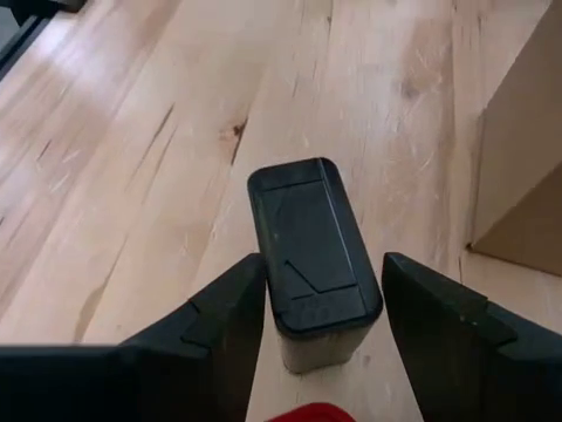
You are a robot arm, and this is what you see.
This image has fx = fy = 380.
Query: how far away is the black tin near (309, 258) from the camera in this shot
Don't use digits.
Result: Eleven centimetres
